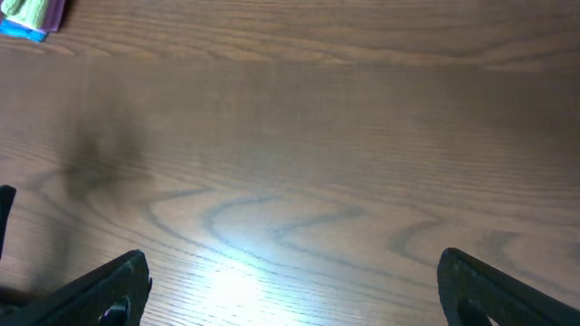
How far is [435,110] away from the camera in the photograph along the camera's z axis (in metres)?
0.344

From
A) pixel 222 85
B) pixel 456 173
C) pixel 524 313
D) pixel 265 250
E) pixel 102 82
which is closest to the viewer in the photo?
pixel 524 313

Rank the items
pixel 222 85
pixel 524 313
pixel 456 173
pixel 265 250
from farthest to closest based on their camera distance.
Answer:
pixel 222 85 → pixel 265 250 → pixel 456 173 → pixel 524 313

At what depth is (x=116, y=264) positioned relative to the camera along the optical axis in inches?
3.15

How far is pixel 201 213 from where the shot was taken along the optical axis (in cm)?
39.1

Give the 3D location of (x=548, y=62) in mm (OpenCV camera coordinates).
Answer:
(281, -110, 324)

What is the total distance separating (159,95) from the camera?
1.405 feet

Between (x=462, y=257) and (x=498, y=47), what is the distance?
0.352m

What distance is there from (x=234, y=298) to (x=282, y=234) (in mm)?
100

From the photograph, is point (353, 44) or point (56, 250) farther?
point (56, 250)

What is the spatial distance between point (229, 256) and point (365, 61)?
297 millimetres

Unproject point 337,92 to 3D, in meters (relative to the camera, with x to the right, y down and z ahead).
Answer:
(0.059, -0.087, 0.371)

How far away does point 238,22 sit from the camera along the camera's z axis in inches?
16.35

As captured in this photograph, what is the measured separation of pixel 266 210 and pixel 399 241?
160 mm

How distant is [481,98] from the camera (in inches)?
13.17

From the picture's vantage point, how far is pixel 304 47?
1.275 feet

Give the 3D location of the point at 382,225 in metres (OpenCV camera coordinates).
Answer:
(0.105, 0.071, 0.340)

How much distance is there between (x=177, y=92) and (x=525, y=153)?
43.3 centimetres

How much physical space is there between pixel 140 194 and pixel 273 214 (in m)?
0.194

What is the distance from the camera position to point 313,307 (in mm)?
346

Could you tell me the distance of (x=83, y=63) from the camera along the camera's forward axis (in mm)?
468

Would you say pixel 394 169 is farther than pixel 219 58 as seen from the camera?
No

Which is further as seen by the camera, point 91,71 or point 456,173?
point 91,71
